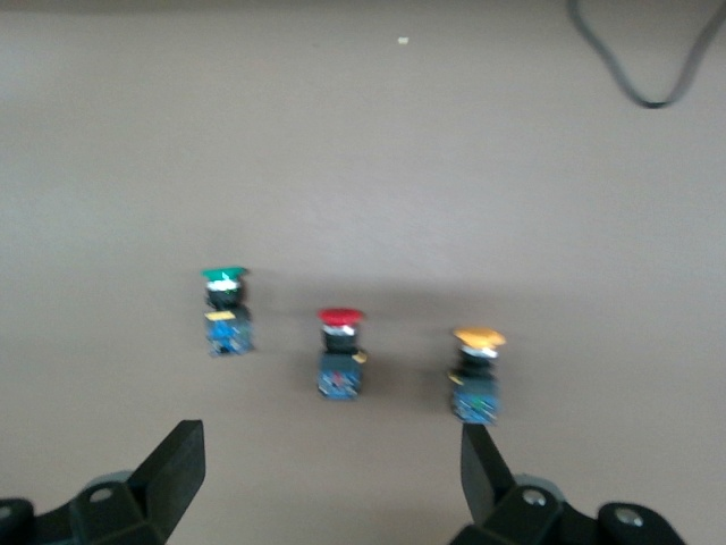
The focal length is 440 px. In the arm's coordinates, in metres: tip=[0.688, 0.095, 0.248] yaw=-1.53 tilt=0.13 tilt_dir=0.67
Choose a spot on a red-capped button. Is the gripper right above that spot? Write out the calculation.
Red-capped button: pixel (334, 317)
Where the gripper would land: (372, 334)
Error right in the image ≈ -0.033 m
Error up in the image ≈ 0.020 m
Image right, in the arm's axes = (cos(yaw), sin(yaw)) = (cos(-1.53), sin(-1.53)) = (0.041, -0.999)
Image up, in the arm's axes = (-sin(yaw), cos(yaw)) = (0.999, 0.041)
Move = error right × image right + error up × image up = -0.033 × (0.041, -0.999) + 0.020 × (0.999, 0.041) = (0.019, 0.034) m
Goal = tip + move = (0.688, 0.095) + (0.019, 0.034) = (0.707, 0.129) m
Length of the move = √(0.019² + 0.034²) = 0.039 m
Lined up (within 0.02 m)? 0.039 ≥ 0.02, so no
